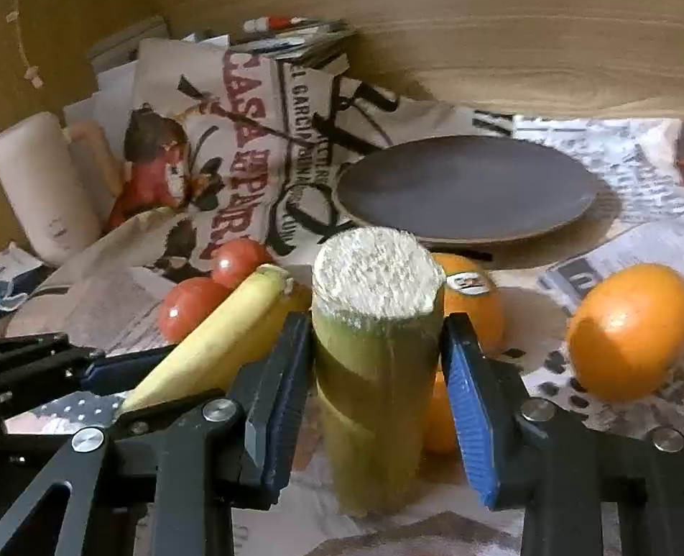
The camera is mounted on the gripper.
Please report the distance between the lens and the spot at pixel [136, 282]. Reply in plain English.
Looking through the camera, the spot at pixel [136, 282] is about 31.0 cm away.

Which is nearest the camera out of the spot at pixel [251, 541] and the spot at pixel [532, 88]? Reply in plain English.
Of the spot at pixel [251, 541] and the spot at pixel [532, 88], the camera is closer to the spot at pixel [251, 541].

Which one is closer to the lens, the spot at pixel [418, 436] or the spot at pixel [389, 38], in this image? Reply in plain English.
In the comparison between the spot at pixel [418, 436] and the spot at pixel [389, 38], the closer to the camera is the spot at pixel [418, 436].

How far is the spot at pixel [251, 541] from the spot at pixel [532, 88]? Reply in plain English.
distance from the spot at pixel [251, 541] to the spot at pixel [532, 88] is roughly 41.2 cm

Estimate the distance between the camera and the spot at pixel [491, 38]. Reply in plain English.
The spot at pixel [491, 38] lies at roughly 35.1 cm from the camera.

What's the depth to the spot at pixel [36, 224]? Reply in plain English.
In camera coordinates, the spot at pixel [36, 224] has a depth of 36.1 cm.

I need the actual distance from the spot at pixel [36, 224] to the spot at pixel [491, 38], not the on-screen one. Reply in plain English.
From the spot at pixel [36, 224] to the spot at pixel [491, 38] it is 47.5 cm.

